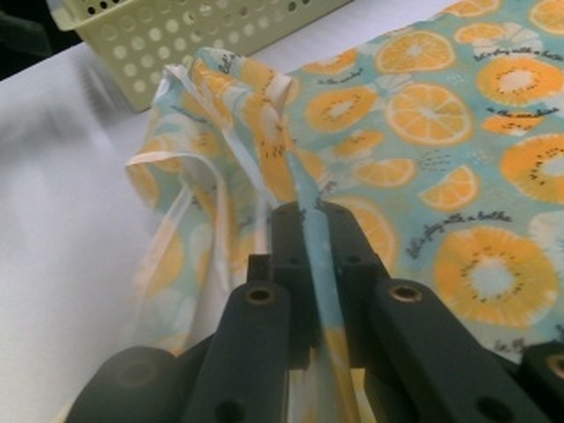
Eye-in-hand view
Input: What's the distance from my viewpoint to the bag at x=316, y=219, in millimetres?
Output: 96 mm
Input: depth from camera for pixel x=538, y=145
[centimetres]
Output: 19.8 cm
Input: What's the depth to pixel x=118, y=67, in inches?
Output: 11.4 in
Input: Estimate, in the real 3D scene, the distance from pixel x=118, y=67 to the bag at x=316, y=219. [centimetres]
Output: 26.1 cm
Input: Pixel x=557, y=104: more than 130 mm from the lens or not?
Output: yes
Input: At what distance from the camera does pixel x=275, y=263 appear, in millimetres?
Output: 79 mm
